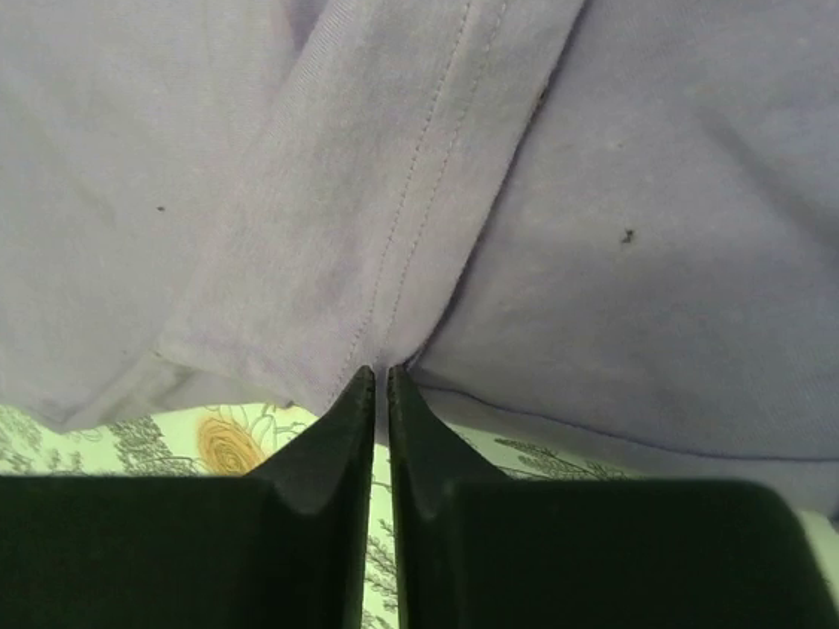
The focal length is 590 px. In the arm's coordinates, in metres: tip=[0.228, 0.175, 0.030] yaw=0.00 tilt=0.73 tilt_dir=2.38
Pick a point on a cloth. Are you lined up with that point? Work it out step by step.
Cloth: at (215, 169)
Where the gripper would land, going straight down: (381, 378)
Offset right in the picture ≈ -0.071 m
Offset up in the picture ≈ 0.044 m
Picture right, in the arm's axes = (cos(yaw), sin(yaw)) = (cos(0.00), sin(0.00)) = (1.000, 0.000)
Picture up, in the arm's axes = (-sin(yaw), cos(yaw)) = (0.000, 1.000)
Move = offset right × picture right + offset up × picture up = -0.071 × (1.000, 0.000) + 0.044 × (0.000, 1.000) = (-0.071, 0.044) m
Goal = tip + move = (0.228, 0.175) + (-0.071, 0.044) = (0.157, 0.219) m
Distance to move = √((-0.071)² + 0.044²) = 0.084 m
Lined up (within 0.02 m)? 0.084 ≥ 0.02, so no
